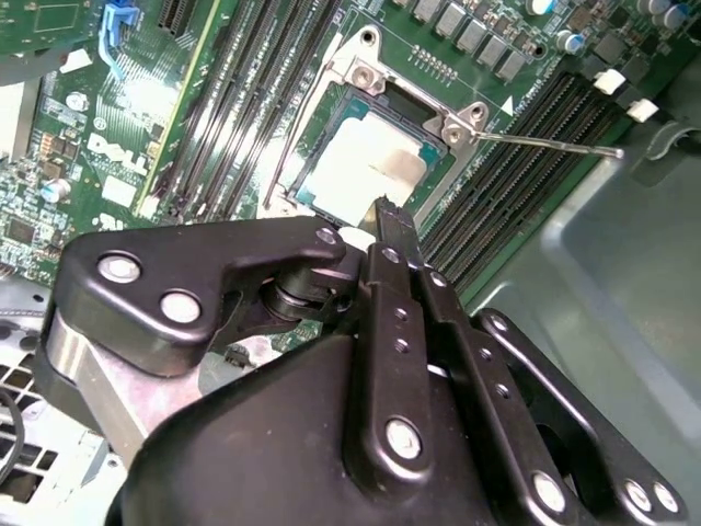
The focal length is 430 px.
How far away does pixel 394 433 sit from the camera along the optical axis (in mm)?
63

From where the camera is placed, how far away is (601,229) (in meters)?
0.19

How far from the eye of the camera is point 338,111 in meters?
0.18

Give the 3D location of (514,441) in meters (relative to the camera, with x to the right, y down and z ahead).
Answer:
(0.028, 0.031, 0.073)

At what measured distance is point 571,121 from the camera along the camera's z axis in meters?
0.18

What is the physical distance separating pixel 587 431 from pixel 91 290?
4.01 inches

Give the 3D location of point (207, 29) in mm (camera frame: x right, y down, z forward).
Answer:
(-46, -75, 138)

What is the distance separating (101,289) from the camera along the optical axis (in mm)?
65

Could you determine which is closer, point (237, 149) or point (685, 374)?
point (685, 374)

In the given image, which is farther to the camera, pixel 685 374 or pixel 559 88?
pixel 559 88

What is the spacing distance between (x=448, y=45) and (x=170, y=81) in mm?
114

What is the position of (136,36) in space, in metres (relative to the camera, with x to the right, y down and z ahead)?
(-0.083, -0.087, 0.167)

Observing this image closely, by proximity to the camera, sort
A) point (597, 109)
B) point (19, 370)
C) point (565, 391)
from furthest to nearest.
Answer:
point (19, 370) > point (597, 109) > point (565, 391)

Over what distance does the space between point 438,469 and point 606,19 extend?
0.599 ft

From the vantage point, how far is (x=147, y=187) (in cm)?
16.7

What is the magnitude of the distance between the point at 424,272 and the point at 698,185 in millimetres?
113

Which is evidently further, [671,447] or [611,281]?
[611,281]

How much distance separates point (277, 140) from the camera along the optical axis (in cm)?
18.9

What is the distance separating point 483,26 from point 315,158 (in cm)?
8.3

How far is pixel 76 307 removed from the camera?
0.220ft

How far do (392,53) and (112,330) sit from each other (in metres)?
0.15

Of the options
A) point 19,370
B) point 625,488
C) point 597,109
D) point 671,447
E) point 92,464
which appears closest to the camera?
point 625,488

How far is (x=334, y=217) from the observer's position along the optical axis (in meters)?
0.20
